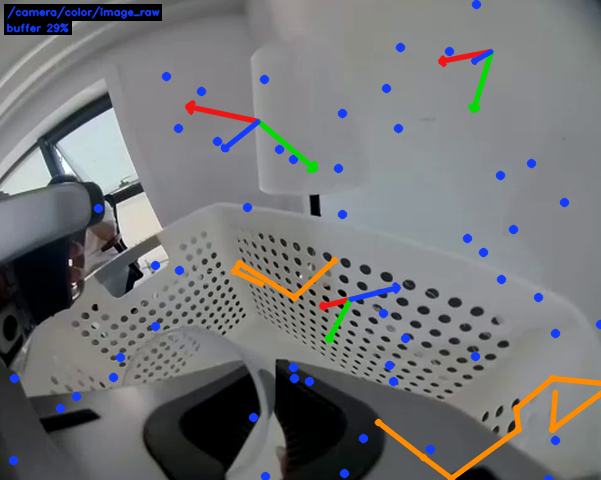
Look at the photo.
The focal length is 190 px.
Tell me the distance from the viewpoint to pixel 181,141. 47.3 inches
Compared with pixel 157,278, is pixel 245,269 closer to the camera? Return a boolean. False
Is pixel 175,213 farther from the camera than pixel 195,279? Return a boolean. True
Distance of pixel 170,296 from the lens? 7.5 inches
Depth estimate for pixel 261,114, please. 8.2 inches
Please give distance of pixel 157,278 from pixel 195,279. 1.9 inches
